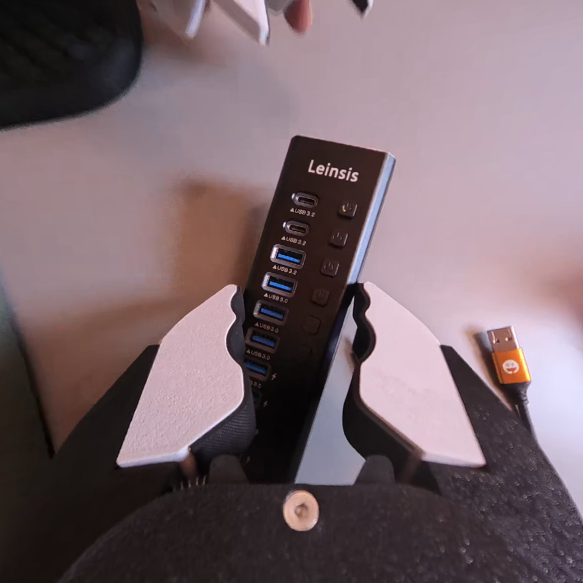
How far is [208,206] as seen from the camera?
0.650ft

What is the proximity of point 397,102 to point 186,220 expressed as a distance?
16.5cm

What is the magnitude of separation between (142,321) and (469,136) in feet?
0.80

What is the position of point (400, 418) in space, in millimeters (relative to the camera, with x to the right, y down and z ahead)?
(26, 30, 67)

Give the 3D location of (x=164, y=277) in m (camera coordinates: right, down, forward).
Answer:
(-0.080, -0.008, 0.188)

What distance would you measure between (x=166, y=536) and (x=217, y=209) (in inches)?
7.08

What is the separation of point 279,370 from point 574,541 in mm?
101

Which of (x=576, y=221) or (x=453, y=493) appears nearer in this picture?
(x=453, y=493)

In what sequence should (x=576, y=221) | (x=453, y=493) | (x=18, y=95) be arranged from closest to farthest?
(x=453, y=493) < (x=576, y=221) < (x=18, y=95)

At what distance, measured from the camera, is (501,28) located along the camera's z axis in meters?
0.22

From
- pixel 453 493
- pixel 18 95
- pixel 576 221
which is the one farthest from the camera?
pixel 18 95

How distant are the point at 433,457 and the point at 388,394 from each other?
1.7 cm

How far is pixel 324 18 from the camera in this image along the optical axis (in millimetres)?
228

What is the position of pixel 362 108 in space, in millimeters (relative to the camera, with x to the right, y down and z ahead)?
(49, -126, 208)

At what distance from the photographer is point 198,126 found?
8.39 inches

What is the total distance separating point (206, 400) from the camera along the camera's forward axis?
73 millimetres

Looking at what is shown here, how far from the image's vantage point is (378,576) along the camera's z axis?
0.131ft

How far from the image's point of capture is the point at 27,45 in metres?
0.21

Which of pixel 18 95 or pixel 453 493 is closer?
pixel 453 493

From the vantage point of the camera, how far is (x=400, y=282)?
0.18 meters

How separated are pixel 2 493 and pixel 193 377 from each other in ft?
0.45

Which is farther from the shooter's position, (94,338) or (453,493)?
(94,338)

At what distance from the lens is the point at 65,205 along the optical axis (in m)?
0.20
